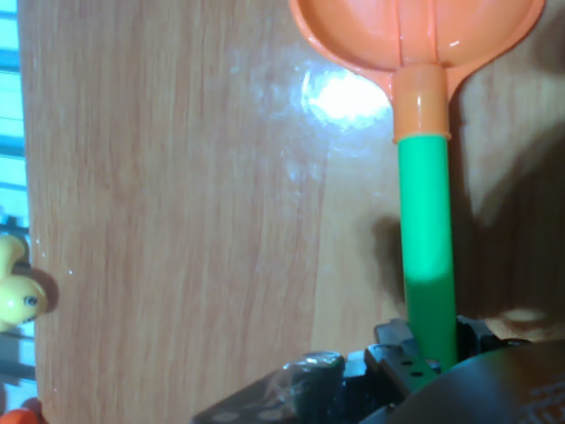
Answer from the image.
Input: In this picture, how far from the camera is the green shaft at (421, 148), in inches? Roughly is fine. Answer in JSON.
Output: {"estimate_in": 7}
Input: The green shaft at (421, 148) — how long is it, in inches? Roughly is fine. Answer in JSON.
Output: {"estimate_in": 3}
